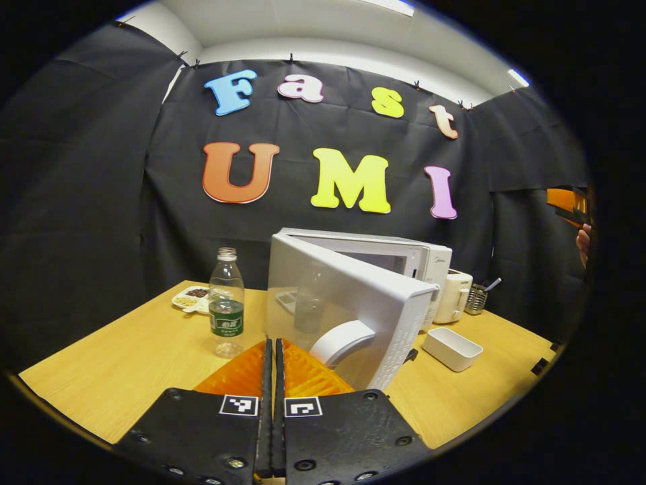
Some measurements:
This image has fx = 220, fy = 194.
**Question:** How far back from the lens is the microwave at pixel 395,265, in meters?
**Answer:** The depth is 0.477 m.

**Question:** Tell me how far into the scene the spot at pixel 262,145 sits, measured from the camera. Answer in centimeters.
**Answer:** I'd estimate 75.8 cm.

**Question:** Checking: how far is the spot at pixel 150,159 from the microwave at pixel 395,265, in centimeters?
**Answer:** I get 95.9 cm.

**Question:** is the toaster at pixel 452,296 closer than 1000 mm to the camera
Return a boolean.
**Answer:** true

